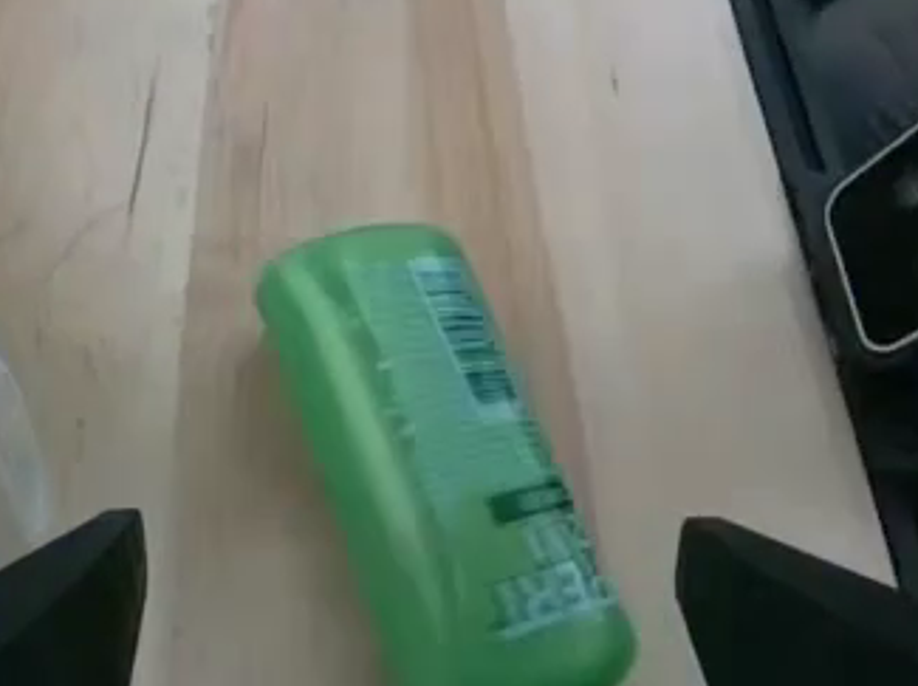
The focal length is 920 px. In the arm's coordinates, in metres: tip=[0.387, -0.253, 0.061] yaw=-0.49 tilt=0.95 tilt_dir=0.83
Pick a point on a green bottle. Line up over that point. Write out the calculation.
Green bottle: pixel (459, 523)
Going straight down, the gripper lands at: (315, 644)
Error right in the image ≈ 0.011 m
Error up in the image ≈ 0.011 m
Image right, in the arm's axes = (cos(yaw), sin(yaw)) = (cos(-0.49), sin(-0.49)) = (0.882, -0.471)
Image up, in the arm's axes = (-sin(yaw), cos(yaw)) = (0.471, 0.882)
Move = error right * image right + error up * image up = 0.011 * (0.882, -0.471) + 0.011 * (0.471, 0.882) = (0.015, 0.005) m
New position = tip + move = (0.387, -0.253) + (0.015, 0.005) = (0.402, -0.248) m
Length of the move = sqrt(0.015^2 + 0.005^2) = 0.016 m
Lined up to begin with (within 0.02 m)? 0.016 < 0.02, so yes
